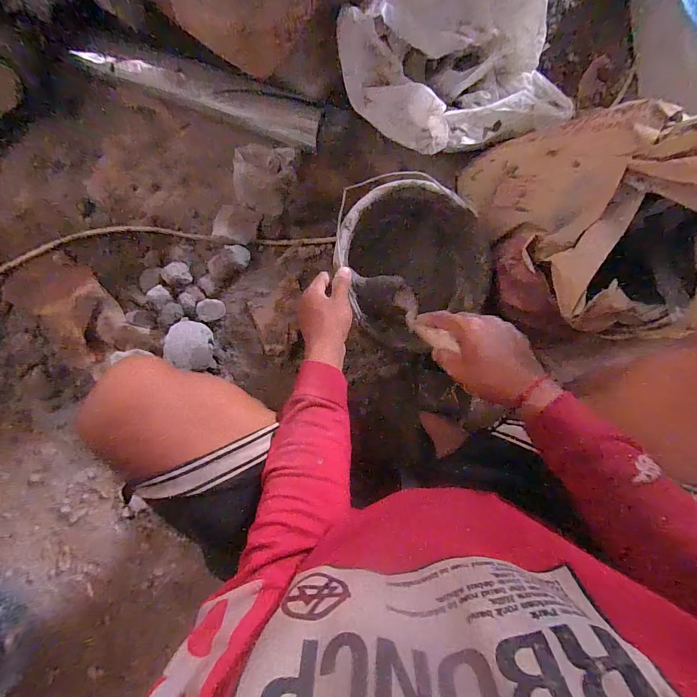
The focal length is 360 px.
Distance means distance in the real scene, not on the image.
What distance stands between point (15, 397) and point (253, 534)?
2.264ft

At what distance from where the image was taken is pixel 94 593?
689mm

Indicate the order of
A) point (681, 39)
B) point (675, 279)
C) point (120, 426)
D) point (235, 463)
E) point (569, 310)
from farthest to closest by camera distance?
point (681, 39), point (675, 279), point (569, 310), point (235, 463), point (120, 426)

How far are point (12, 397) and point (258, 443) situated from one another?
0.653 metres

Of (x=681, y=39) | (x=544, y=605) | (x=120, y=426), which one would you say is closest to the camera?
(x=544, y=605)

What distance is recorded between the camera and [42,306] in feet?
2.196

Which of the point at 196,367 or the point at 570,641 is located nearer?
the point at 570,641

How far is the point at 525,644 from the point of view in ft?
0.630

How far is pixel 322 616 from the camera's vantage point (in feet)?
0.747

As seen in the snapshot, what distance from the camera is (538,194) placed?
0.494 metres

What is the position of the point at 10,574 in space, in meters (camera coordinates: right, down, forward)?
(-0.653, 0.436, 0.686)

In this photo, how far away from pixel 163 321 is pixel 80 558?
497mm

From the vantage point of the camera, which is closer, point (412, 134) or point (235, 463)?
point (235, 463)

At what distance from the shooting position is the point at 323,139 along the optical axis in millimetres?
606

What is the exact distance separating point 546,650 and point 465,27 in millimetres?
722

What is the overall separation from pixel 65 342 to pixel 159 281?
0.749 feet

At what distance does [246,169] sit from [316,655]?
68.1 centimetres

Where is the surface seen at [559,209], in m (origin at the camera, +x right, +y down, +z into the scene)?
(0.282, -0.186, 0.476)

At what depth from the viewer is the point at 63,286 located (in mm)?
634

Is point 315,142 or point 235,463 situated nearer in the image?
point 235,463

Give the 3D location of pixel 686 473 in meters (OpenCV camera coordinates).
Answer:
(0.654, 0.242, 0.688)

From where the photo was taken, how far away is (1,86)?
0.535 metres

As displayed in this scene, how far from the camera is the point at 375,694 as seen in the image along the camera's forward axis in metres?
0.180
